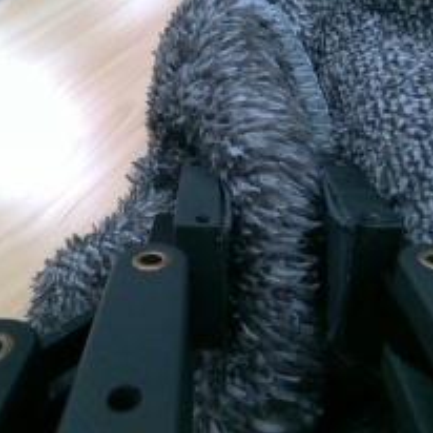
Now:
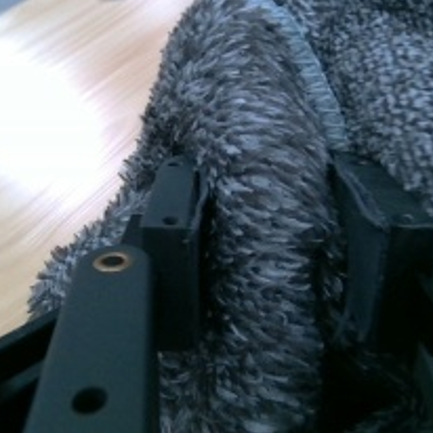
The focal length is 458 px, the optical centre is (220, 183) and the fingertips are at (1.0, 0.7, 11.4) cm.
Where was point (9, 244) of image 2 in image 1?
[10, 235]
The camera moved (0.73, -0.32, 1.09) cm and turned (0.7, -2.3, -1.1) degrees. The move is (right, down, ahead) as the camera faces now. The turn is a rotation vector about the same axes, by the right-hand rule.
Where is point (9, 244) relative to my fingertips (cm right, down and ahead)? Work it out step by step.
In image 1: (10, 235)
Lens distortion: small
Corrected for the turn = (10, 235) rotated by (-0.7, 2.3, 1.1) degrees = (31, 236)
Disparity in x = 31 - 9 = 22 px
Pixels from centre = 31 - 220 = -189 px
Depth = (focal length * move right - pixels from centre * move ahead) / disparity = (458 * 0.73 - (-189) * 1.09) / 22 = (334.34 - (-206.01)) / 22 = 540.35 / 22 = 24.6 cm
Right of the camera = (x - centre x) * depth / focal length = (9 - 220) * 24.6 / 458 = -11.3 cm
Down from the camera = (y - centre y) * depth / focal length = (244 - 183) * 24.6 / 458 = 3.3 cm
Offset = (right, down, depth) - fingertips = (-11.3, 3.3, 24.6) - (1.0, 0.7, 11.4) = (-12.3, 2.6, 13.2) cm
If I closed now, would that point be between the fingertips? no
